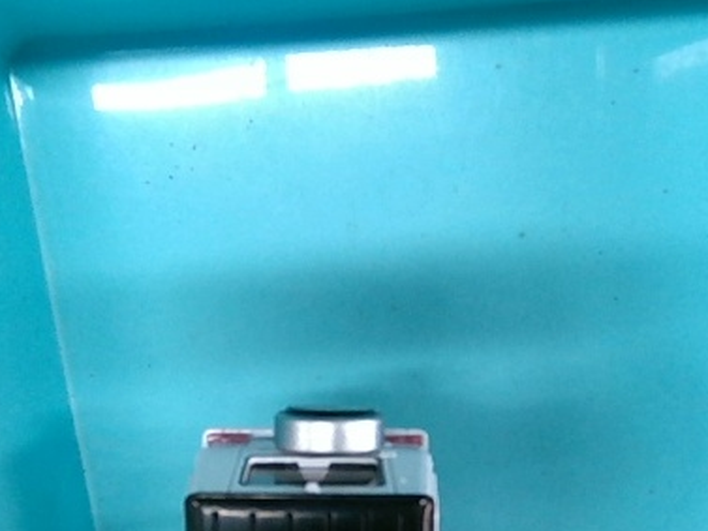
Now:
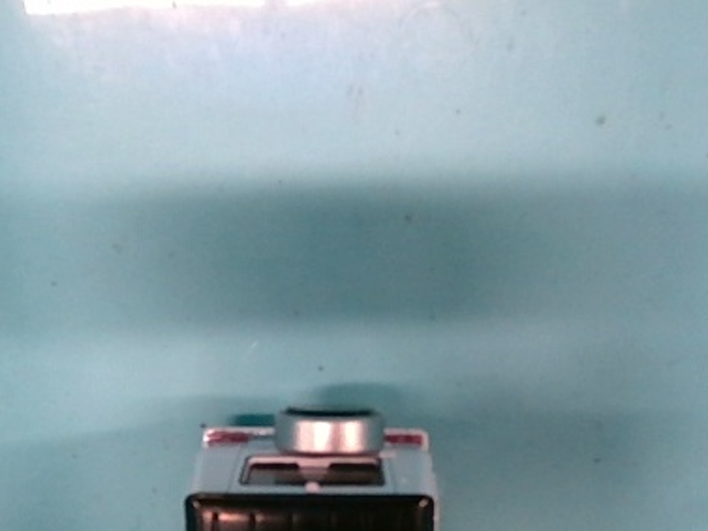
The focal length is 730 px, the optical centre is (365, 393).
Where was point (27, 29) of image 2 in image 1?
[137, 175]
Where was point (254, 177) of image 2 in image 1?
[290, 268]
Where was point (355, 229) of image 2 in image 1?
[362, 302]
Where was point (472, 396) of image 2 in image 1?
[450, 420]
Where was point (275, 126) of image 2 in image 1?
[304, 234]
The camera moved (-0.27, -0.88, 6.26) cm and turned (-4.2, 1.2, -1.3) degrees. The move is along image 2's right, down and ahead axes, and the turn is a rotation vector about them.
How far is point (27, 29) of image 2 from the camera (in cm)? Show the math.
Same point in image 1: (137, 175)
Lens distortion: small
Corrected for the turn = (137, 175) rotated by (4.2, -1.2, 1.3) degrees = (120, 108)
Disparity in x = 120 - 27 = 93 px
Pixels from centre = 120 - 365 = -245 px
Depth = (focal length · move right - pixels from centre · move ahead) / disparity = (730 · (-0.27) - (-245) · 6.26) / 93 = (-197.1 - (-1533.7)) / 93 = 1336.6 / 93 = 14.4 cm
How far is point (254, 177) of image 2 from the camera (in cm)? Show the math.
Same point in image 1: (290, 268)
Lens distortion: small
Corrected for the turn = (290, 268) rotated by (4.2, -1.2, 1.3) degrees = (277, 210)
Disparity in y = 210 - 177 = 33 px
Pixels from centre = 210 - 393 = -183 px
Depth = (focal length · move down - pixels from centre · move ahead) / disparity = (730 · (-0.88) - (-183) · 6.26) / 33 = (-642.4 - (-1145.58)) / 33 = 503.18 / 33 = 15.2 cm
